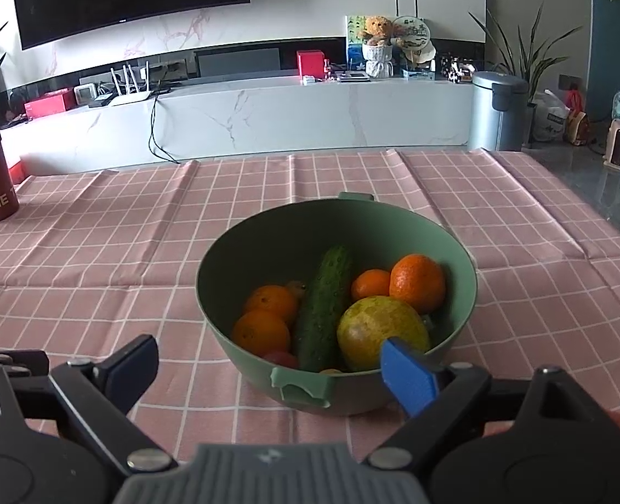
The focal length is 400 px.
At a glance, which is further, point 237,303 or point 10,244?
point 10,244

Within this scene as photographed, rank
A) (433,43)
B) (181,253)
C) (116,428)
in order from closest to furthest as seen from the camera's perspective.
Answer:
(116,428), (181,253), (433,43)

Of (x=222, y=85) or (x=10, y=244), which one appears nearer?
(x=10, y=244)

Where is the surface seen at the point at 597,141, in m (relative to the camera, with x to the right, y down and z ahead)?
(1.720, -0.629, 1.934)

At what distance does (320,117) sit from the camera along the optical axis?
172.8cm

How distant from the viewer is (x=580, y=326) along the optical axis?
1.033ft

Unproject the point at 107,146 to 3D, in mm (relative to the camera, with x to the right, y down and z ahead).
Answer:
(-935, -494, 1703)

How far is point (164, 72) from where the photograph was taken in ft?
5.802

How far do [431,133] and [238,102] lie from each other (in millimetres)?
881

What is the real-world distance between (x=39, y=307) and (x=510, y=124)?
1617 millimetres

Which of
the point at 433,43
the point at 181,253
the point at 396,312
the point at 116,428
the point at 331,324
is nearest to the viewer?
the point at 116,428

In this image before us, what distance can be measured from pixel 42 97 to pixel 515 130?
224.1cm

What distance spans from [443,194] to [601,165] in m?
1.773

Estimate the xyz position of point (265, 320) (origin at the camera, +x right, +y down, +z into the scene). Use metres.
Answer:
(-0.030, 0.046, 0.274)

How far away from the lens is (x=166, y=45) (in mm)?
1704

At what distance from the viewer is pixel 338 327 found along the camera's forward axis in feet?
0.922

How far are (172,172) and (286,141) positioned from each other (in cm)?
120.2

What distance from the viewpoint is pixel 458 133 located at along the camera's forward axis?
70.79 inches

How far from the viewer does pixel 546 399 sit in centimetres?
7.9

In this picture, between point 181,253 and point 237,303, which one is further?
point 181,253

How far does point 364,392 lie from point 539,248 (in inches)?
12.48

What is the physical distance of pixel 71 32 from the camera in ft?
4.924

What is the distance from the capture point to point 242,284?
1.072ft
